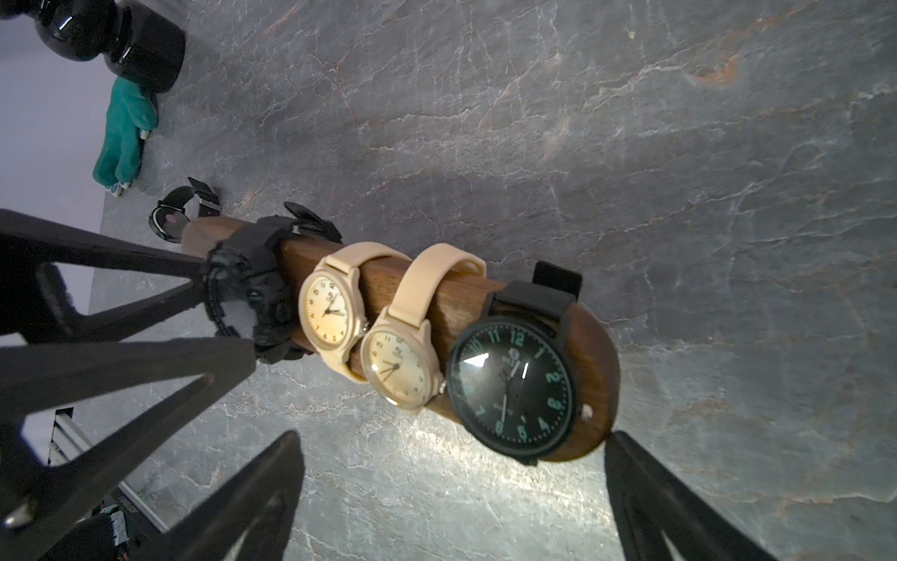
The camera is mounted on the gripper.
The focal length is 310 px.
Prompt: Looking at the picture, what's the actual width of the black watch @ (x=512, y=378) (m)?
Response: 0.037 m.

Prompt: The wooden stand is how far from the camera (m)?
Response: 0.109 m.

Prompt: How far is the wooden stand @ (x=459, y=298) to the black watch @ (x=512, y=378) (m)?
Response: 0.030 m.

